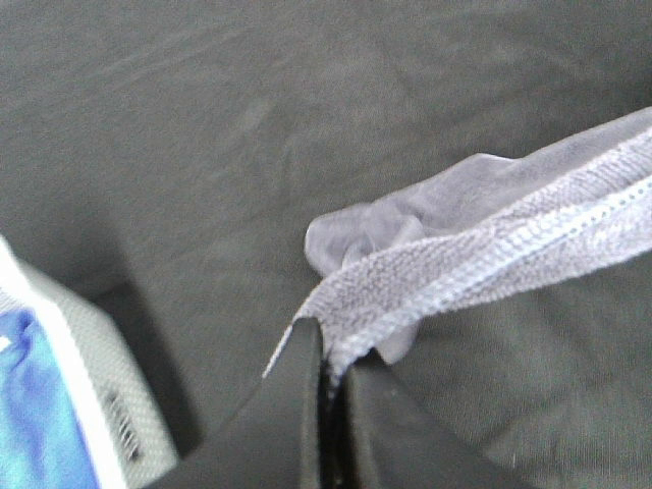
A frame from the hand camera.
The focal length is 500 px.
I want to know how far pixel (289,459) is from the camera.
64 mm
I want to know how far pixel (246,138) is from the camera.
553 mm
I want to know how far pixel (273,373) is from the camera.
90 mm
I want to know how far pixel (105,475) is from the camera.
331 mm
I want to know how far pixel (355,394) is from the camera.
85 mm
